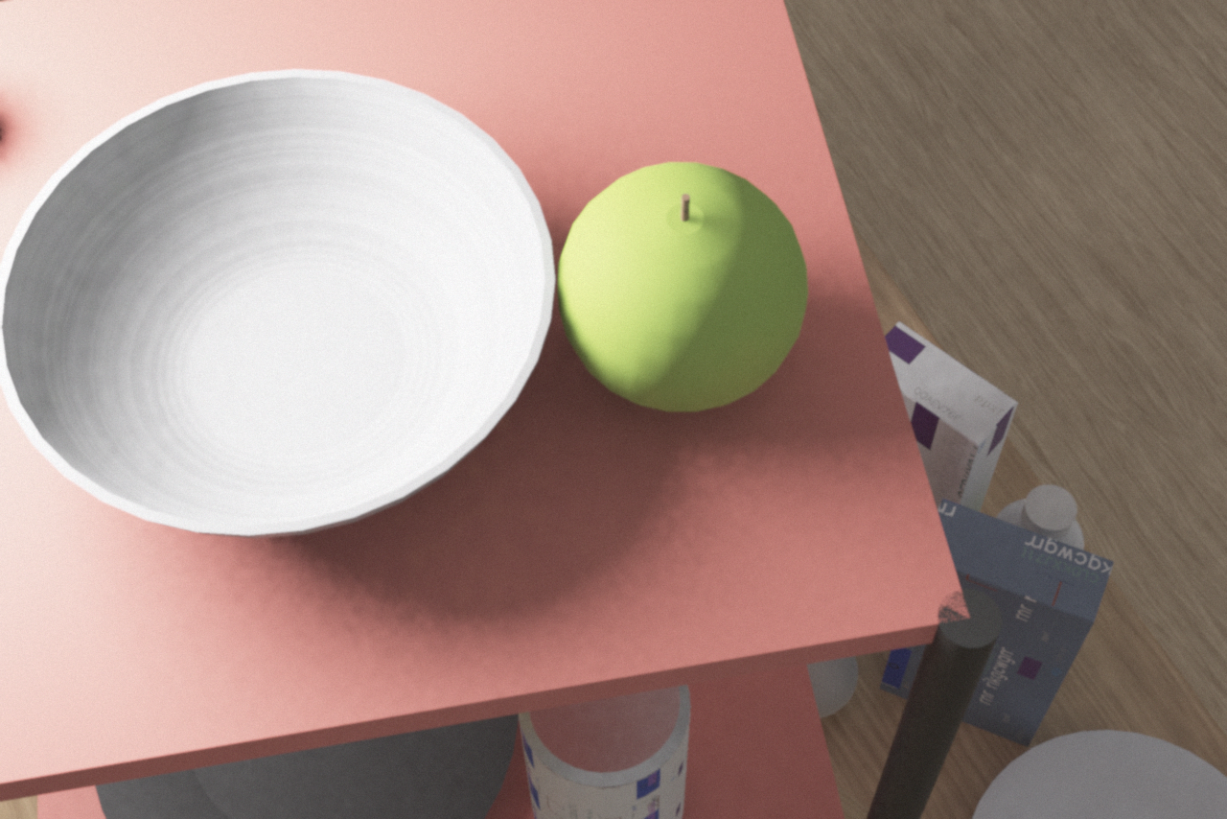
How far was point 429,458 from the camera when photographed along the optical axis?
0.535m

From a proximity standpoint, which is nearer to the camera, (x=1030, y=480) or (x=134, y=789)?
(x=134, y=789)

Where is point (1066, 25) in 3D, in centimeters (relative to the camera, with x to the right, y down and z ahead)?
(56.5, -47.9, 226.4)

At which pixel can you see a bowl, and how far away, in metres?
[273, 303], 0.583 metres

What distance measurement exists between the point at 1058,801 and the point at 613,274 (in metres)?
0.696

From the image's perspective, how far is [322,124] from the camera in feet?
1.917

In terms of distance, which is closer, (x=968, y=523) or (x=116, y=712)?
(x=116, y=712)

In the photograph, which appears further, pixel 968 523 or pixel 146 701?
pixel 968 523

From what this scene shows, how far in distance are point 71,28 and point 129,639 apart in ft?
0.796

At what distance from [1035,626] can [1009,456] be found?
0.256 metres

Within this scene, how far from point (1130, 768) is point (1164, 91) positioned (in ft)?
4.297

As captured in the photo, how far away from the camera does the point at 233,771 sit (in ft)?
2.631

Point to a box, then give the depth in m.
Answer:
(1033, 610), 0.977 m

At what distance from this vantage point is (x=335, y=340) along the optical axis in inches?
22.65

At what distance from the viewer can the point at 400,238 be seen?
58.8 centimetres

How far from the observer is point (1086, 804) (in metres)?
1.099

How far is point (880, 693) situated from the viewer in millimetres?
1143

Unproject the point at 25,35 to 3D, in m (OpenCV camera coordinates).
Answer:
(-0.210, -0.133, 0.648)

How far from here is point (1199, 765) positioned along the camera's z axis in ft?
3.593
